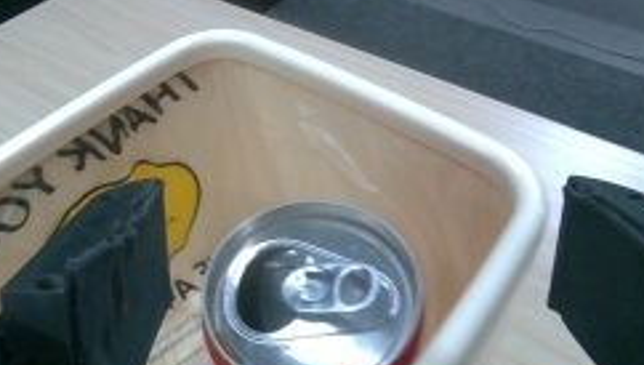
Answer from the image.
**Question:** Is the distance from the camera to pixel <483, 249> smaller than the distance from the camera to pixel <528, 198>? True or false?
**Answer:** false

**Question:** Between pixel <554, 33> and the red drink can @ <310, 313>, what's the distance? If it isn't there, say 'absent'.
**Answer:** A string stretched from pixel <554, 33> to the red drink can @ <310, 313> would measure 1615 millimeters.

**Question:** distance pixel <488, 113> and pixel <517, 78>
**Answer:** The direct distance between pixel <488, 113> and pixel <517, 78> works out to 1109 millimeters.

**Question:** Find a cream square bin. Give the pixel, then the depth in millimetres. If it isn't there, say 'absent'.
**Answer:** <184, 51>, 230 millimeters

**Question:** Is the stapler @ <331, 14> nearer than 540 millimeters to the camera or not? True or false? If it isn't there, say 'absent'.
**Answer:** absent

